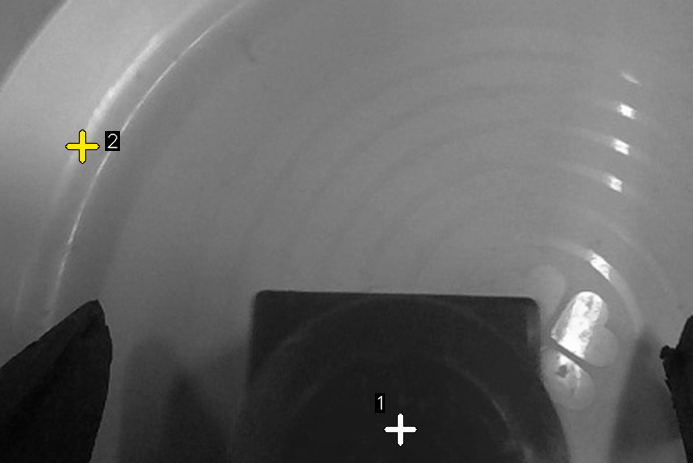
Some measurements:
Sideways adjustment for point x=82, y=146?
Left: 5 centimetres
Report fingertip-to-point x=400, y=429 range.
About 4 centimetres
